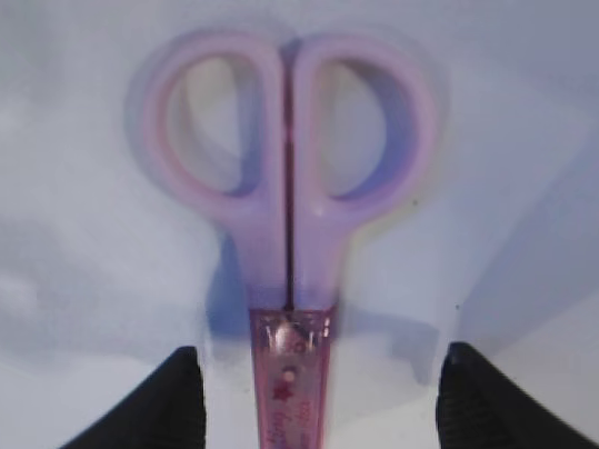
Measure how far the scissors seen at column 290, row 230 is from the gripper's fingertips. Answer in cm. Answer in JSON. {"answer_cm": 3.1}
